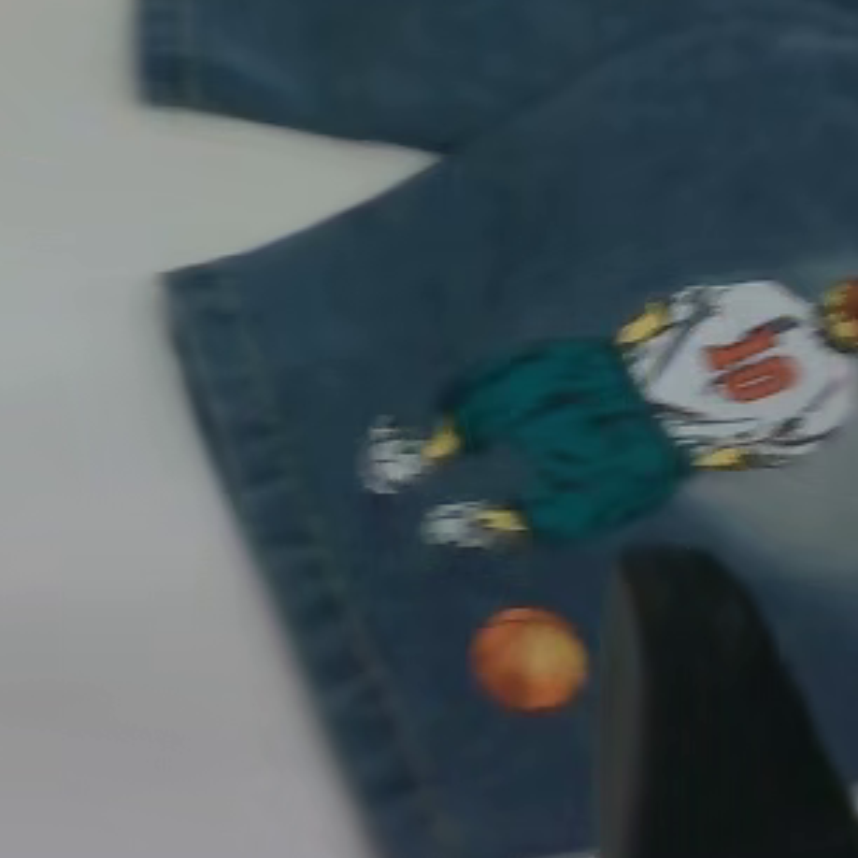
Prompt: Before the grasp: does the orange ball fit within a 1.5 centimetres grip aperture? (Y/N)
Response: N.

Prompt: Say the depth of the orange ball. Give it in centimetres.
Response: 45.7 centimetres or so.

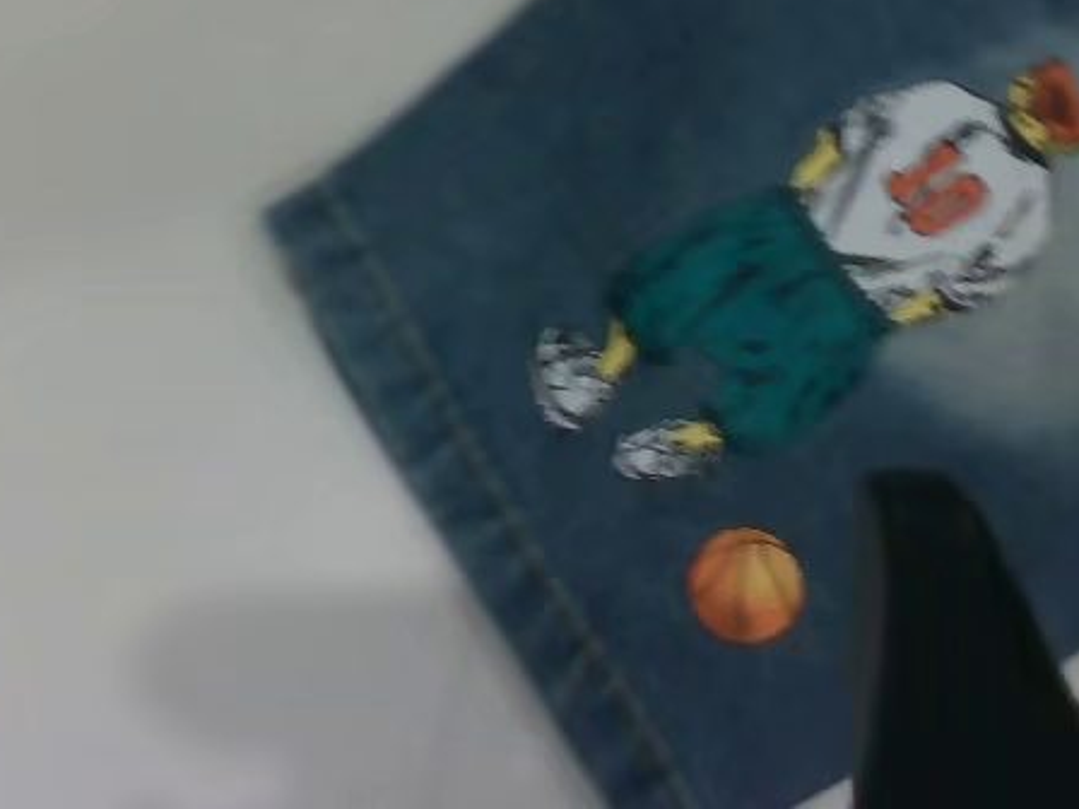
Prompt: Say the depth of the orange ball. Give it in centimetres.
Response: 37.1 centimetres or so.

